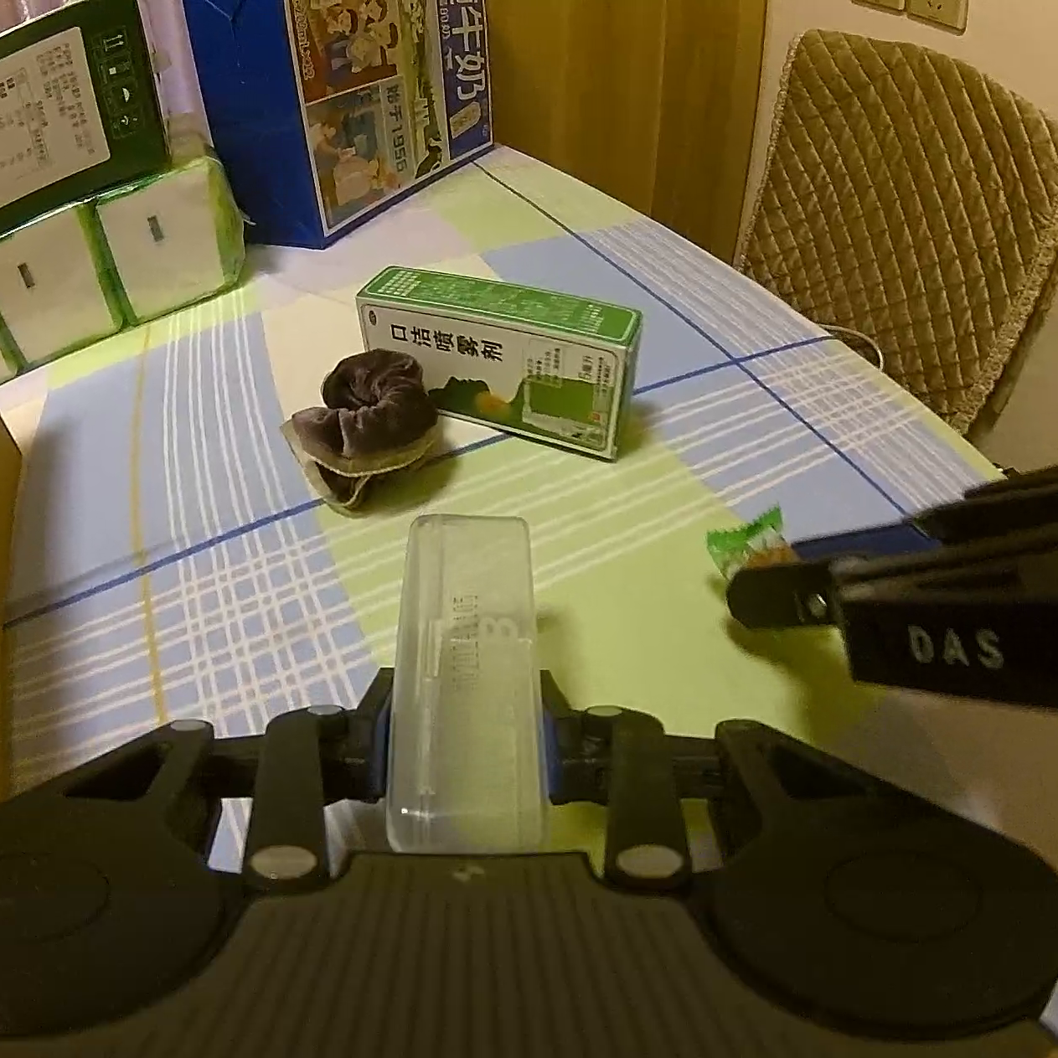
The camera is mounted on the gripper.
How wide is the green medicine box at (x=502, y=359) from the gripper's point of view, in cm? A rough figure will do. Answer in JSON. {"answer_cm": 6}
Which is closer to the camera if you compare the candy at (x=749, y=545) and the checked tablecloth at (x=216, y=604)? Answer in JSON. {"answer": "candy"}
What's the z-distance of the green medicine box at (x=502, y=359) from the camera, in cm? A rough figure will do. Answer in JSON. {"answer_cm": 24}
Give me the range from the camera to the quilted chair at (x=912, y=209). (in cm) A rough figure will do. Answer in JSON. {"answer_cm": 52}
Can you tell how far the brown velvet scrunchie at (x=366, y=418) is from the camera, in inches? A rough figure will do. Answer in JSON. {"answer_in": 9}
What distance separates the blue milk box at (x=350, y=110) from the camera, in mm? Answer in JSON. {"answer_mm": 367}
